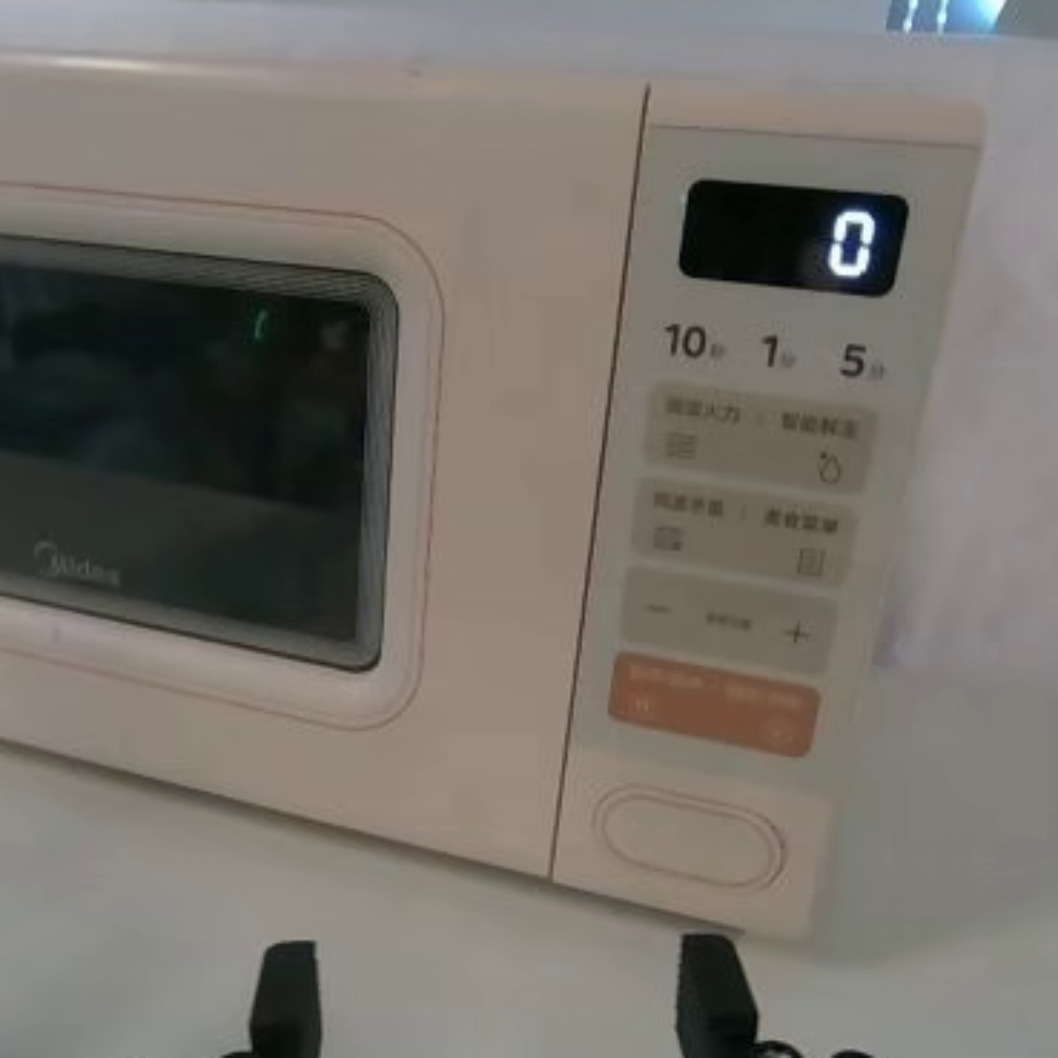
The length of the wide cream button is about 5.6 cm.
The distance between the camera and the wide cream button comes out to 34.2 cm.
